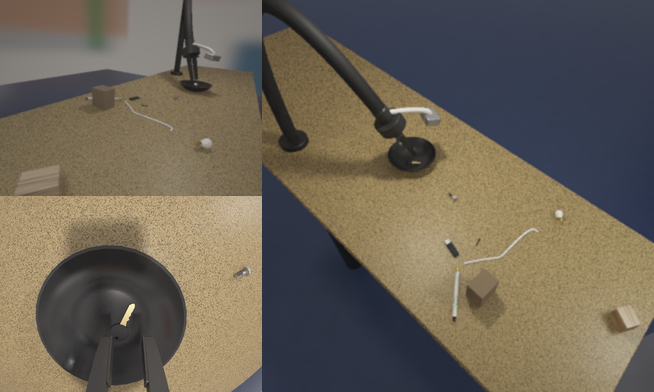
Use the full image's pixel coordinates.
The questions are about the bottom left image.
Is the key at <122, 326> in excess of 400 mm from the lens? Write 1 for yes and 0 for no.
Answer:
0
Is the point at <253, 268> or is the point at <38, 280> the farther one from the camera?
Answer:
The point at <253, 268>
Determine whether the bowl at <102, 303> is positioned at a distance of less than 80 mm from the camera. Write 1 for yes and 0 for no.
Answer:
0
How much distance separates the camera from the bolt at <245, 272>? A rough figure will do.
Answer:
157 mm
